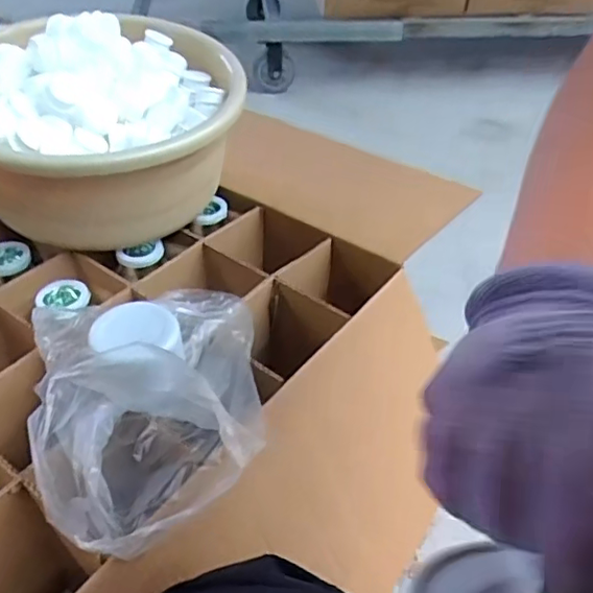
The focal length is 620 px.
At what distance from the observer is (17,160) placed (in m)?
0.628

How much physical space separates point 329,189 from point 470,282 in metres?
0.603

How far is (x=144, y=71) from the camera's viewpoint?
2.621 feet

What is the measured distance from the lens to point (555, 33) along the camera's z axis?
2251mm

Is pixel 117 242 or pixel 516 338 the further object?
pixel 117 242

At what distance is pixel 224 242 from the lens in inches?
31.90

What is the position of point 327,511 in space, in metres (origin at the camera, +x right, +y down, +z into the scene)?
(0.032, 0.226, 0.651)

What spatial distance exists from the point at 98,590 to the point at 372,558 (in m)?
0.339

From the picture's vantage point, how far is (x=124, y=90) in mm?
763

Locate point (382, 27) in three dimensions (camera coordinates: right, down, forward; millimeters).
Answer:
(302, -944, 2193)

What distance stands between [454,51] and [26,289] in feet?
6.666

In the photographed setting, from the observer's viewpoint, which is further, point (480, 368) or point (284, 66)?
point (284, 66)

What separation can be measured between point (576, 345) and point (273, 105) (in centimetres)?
224.0

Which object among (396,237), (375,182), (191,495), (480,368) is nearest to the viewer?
(480,368)

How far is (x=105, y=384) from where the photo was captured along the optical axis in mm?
546

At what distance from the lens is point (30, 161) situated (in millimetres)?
632

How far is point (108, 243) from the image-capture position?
776 millimetres

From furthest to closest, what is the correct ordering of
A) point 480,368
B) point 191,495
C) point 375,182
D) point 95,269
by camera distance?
point 375,182 → point 95,269 → point 191,495 → point 480,368

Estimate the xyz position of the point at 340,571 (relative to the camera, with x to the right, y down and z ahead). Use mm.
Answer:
(47, 291, 653)

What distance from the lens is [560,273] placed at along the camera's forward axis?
24.2 cm

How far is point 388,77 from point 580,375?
93.76 inches

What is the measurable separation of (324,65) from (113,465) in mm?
2047

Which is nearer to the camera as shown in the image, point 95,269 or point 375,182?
point 95,269
